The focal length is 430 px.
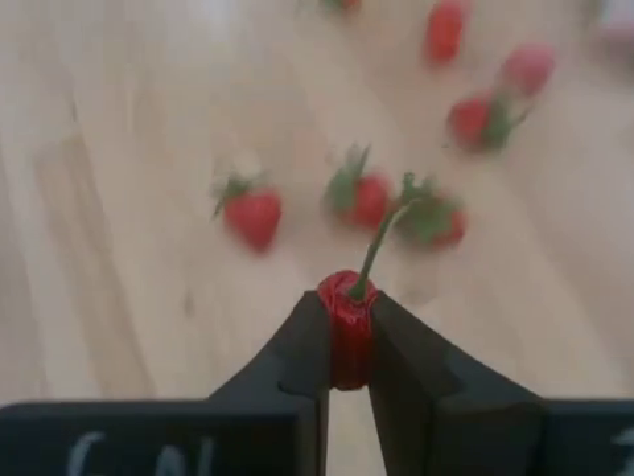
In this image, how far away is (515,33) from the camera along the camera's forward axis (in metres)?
0.314

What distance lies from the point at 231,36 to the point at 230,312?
19.4cm

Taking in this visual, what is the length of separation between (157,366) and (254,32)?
0.230 m

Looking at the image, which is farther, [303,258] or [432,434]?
[303,258]

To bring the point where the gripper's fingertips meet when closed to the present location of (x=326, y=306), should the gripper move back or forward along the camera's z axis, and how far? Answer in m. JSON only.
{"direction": "back", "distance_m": 0.021}

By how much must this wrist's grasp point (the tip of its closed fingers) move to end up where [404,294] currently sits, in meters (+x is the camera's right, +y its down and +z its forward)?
(0.040, 0.013, 0.134)

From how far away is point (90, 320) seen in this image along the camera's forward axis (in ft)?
0.750

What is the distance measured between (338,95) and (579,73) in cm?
17.5

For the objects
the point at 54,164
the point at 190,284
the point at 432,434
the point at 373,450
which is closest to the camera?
the point at 432,434

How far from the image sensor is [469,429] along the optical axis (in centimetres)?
5.4

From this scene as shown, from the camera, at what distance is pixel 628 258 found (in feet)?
0.846

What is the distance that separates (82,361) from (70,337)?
0.048 feet

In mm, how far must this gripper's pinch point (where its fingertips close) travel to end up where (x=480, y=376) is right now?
49

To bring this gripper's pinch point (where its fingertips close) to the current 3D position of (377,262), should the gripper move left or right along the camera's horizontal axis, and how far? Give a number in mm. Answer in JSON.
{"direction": "right", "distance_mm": 25}

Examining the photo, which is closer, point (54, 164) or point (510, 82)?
point (54, 164)

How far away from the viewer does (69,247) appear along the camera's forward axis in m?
0.242

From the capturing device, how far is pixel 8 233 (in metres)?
0.243

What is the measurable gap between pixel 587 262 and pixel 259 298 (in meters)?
0.195

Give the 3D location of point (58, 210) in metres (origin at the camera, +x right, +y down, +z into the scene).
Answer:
(-0.152, -0.016, 0.249)

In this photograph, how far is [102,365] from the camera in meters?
0.222

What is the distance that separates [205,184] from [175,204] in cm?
2.2

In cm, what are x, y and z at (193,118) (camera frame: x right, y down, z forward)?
(-8.0, -7.7, 27.5)

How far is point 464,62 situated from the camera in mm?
303

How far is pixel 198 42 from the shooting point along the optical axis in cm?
29.6

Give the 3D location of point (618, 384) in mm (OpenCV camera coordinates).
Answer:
(163, 79, 232)

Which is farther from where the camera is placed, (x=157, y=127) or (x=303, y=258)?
(x=157, y=127)

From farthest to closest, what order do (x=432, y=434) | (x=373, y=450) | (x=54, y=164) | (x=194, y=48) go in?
1. (x=194, y=48)
2. (x=54, y=164)
3. (x=373, y=450)
4. (x=432, y=434)
